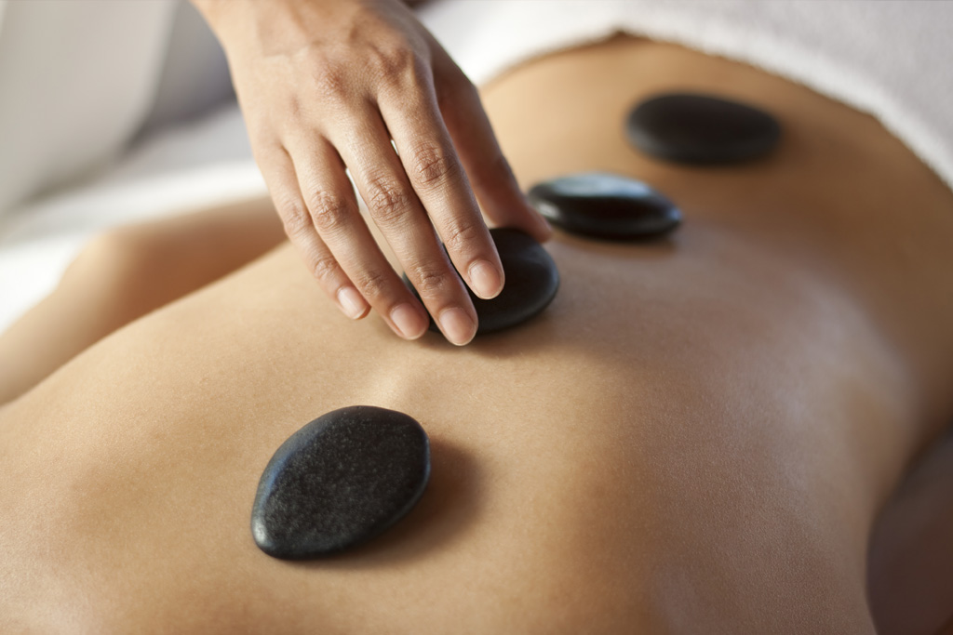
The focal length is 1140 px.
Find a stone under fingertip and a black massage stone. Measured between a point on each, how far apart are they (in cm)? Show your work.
Stone under fingertip: pixel (519, 283), depth ≈ 43.3 cm
Black massage stone: pixel (340, 482), depth ≈ 36.3 cm
Gap across the image ≈ 8.9 cm
Depth gap = 43.3 − 36.3 = 7.0 cm
Total distance = √(gap across the image² + depth gap²) = √(8.9² + 7.0²) = 11.3 cm
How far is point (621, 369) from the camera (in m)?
0.41
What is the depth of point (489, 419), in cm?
39.5
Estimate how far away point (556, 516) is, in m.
0.36
